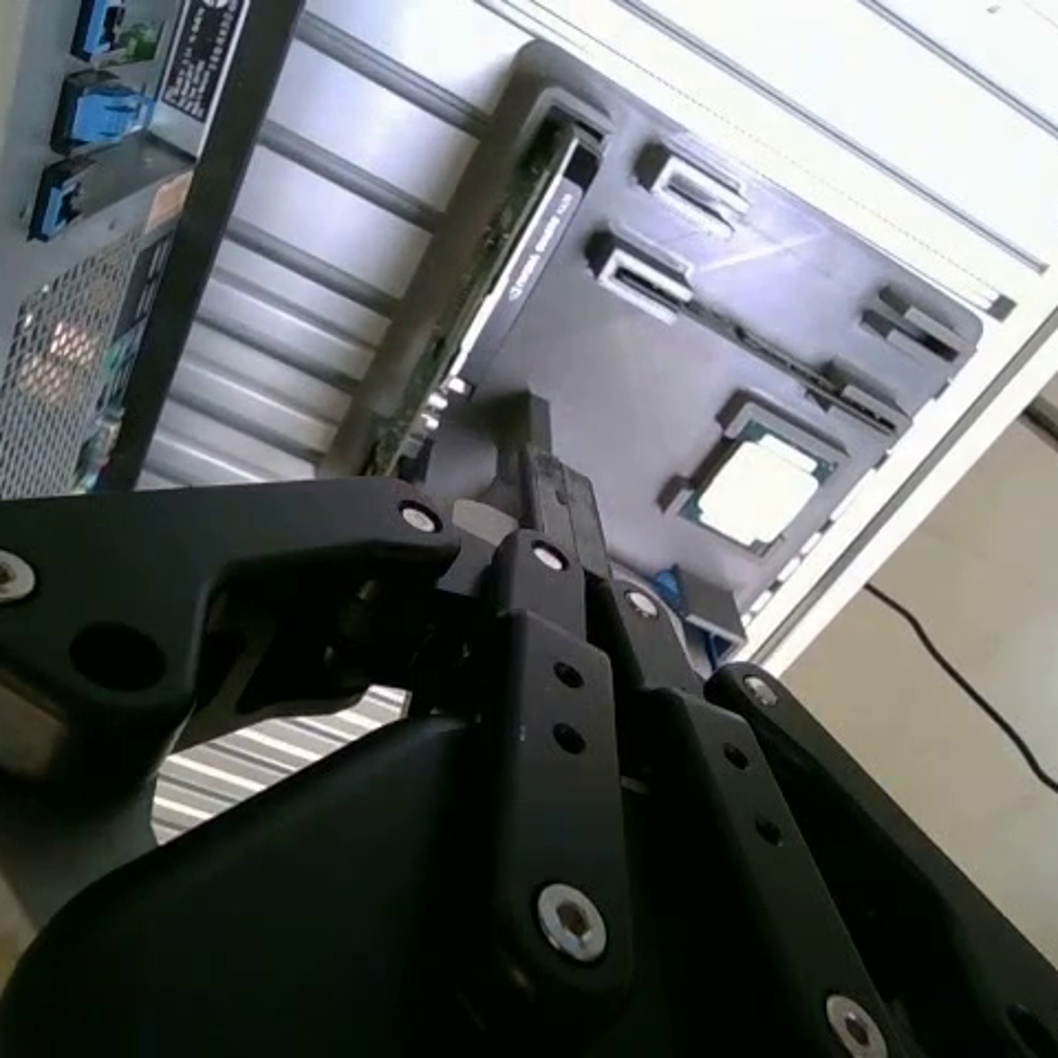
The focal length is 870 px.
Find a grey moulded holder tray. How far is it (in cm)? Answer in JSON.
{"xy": [613, 274], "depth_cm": 32.1}
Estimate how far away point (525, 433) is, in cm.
33.9
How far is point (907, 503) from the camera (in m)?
0.406
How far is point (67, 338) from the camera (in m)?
0.256
